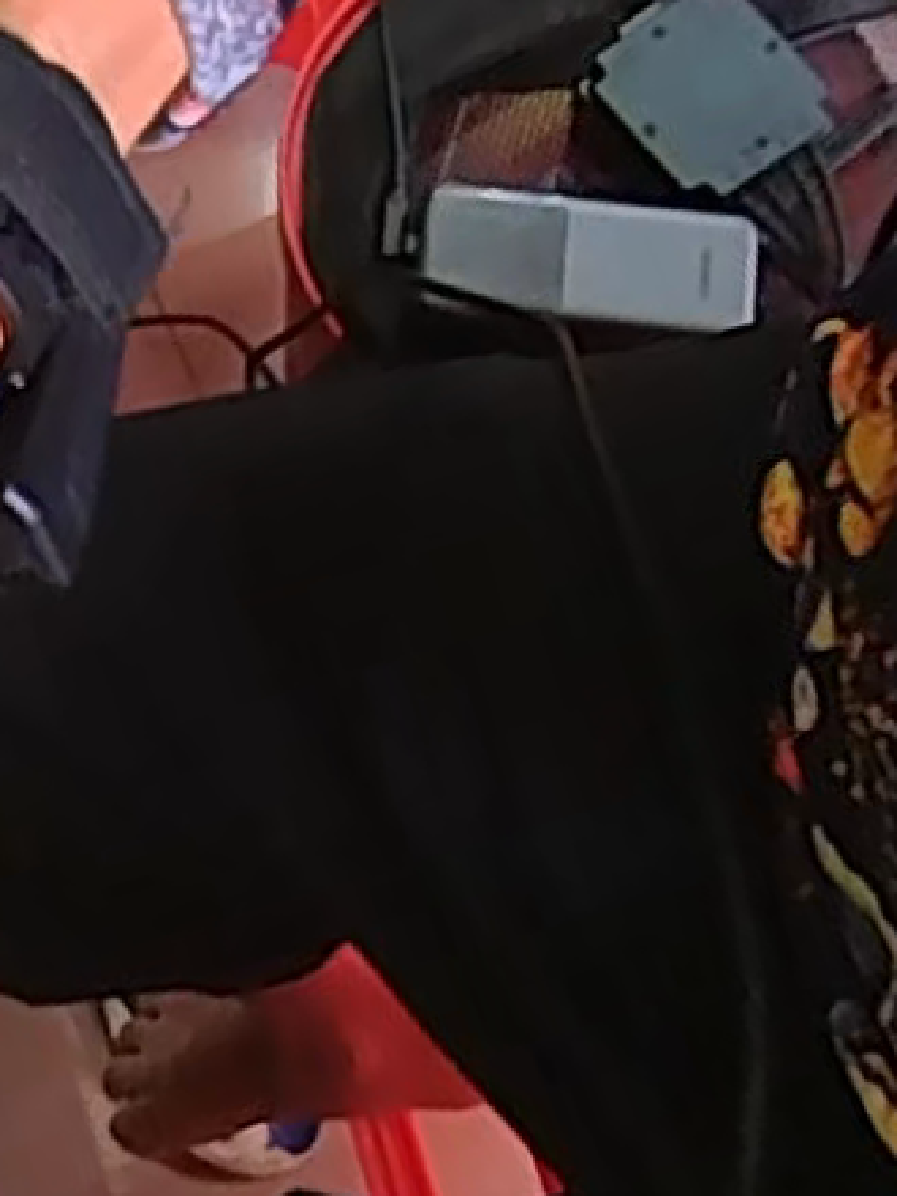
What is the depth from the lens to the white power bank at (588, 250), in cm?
75.1
